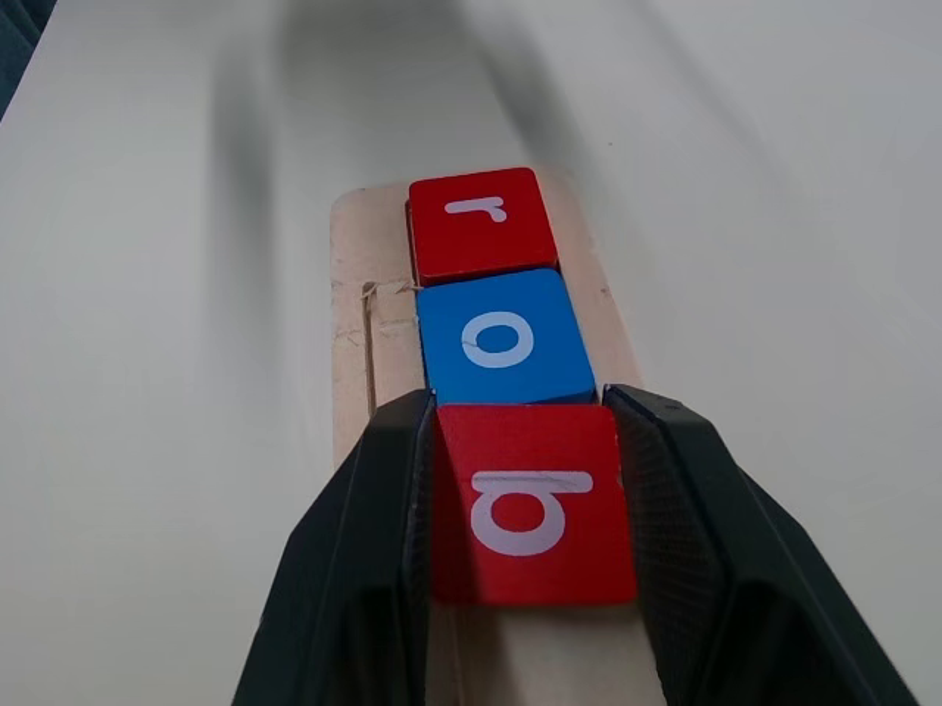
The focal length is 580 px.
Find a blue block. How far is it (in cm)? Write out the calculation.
Position in the image: (502, 341)
Edge pixels: (424, 355), (579, 332)
Apparent size = sqrt((579 - 424)**2 + (355 - 332)**2) = 157 px
True size ~ 3.1 cm
Distance from the camera = focal length * true size / apparent size = 580 * 3.1 / 157 = 11.5 cm
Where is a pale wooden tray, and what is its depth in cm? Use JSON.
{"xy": [574, 655], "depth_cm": 9.4}
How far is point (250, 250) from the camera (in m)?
0.146
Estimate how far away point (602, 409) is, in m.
0.095
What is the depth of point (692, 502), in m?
0.067
